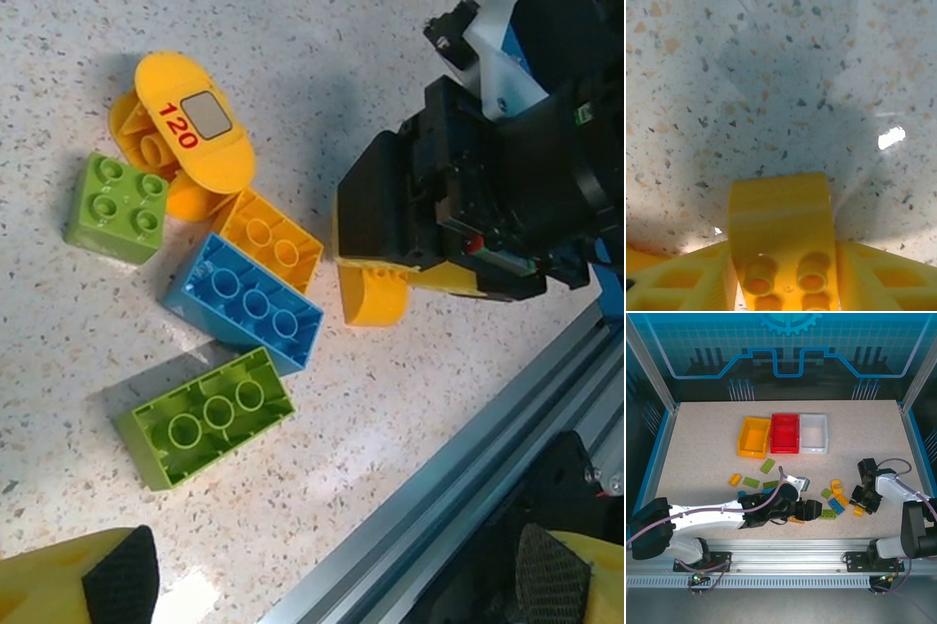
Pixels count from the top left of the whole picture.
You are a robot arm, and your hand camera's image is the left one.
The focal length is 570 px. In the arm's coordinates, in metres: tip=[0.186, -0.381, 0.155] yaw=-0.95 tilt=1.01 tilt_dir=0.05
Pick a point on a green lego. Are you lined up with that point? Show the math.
Green lego: at (207, 418)
Where the gripper would land if it went straight down: (72, 548)
Error right in the image: about 0.035 m
Error up in the image: about 0.047 m
Image right, in the arm's axes = (cos(yaw), sin(yaw)) = (cos(-0.95), sin(-0.95)) = (0.582, -0.813)
Image up, in the arm's axes = (-sin(yaw), cos(yaw)) = (0.813, 0.582)
Move = error right * image right + error up * image up = 0.035 * (0.582, -0.813) + 0.047 * (0.813, 0.582) = (0.059, -0.001) m
Goal = tip + move = (0.186, -0.381) + (0.059, -0.001) = (0.245, -0.382) m
Length of the move = sqrt(0.059^2 + (-0.001)^2) = 0.059 m
Lined up (within 0.02 m)? 0.059 >= 0.02, so no
